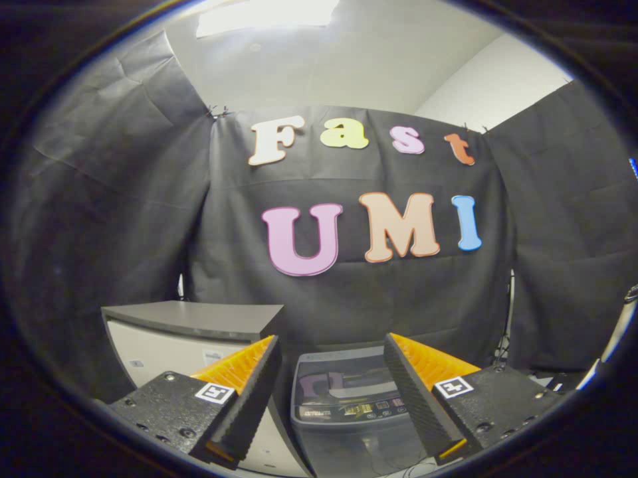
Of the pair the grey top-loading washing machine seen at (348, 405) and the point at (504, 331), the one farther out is the point at (504, 331).
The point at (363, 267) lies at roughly 32.9 in from the camera.
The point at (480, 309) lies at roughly 31.7 in from the camera.
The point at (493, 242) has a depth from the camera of 33.5 in.
